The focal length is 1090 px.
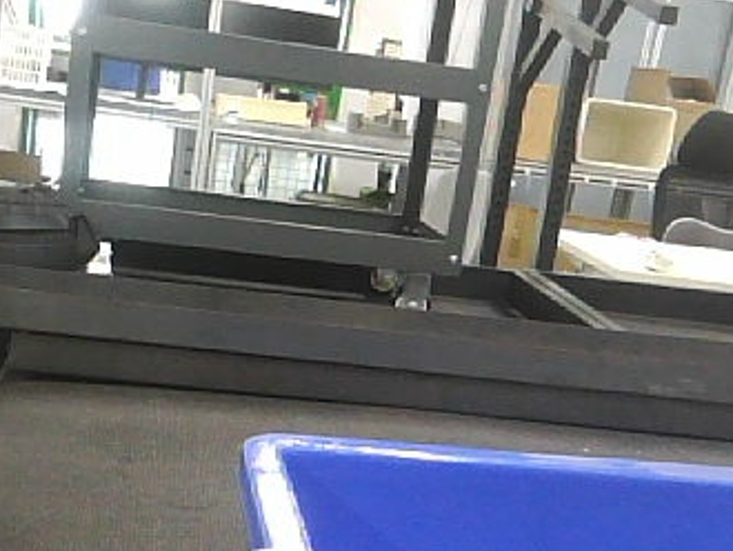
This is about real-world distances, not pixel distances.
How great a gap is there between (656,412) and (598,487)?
70.0 centimetres

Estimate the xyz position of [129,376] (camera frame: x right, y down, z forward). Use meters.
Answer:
(-0.230, 0.098, 1.056)

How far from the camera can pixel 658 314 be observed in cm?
222.5

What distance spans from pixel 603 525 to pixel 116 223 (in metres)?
1.445

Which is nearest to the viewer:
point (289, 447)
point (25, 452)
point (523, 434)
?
point (289, 447)

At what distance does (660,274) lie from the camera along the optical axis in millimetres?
2762

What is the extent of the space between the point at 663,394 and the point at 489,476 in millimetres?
719

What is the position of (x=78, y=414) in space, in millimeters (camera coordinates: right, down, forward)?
(-256, 124, 962)

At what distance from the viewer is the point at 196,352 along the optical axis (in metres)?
1.065

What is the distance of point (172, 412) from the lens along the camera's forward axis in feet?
3.246

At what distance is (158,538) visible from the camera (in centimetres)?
73.6

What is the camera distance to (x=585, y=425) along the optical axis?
3.768 feet

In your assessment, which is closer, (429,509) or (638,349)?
(429,509)

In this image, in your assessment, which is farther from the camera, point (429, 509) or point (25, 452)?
point (25, 452)

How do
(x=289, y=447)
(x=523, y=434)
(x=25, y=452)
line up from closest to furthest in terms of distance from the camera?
(x=289, y=447)
(x=25, y=452)
(x=523, y=434)

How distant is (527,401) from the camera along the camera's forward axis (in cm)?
113.3

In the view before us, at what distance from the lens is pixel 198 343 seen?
3.482 ft

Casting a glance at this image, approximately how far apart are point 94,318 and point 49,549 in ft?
1.207

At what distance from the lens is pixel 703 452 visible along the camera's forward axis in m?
1.128

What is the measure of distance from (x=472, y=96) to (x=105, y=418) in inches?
45.61

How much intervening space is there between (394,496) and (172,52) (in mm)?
1436

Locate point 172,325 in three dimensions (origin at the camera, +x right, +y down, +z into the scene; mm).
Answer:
(-188, 48, 1054)
